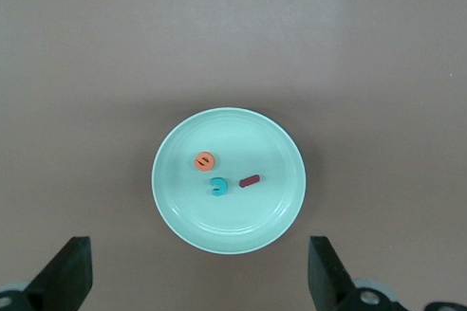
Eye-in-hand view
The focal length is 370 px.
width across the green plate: 20 cm.
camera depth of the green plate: 50 cm.
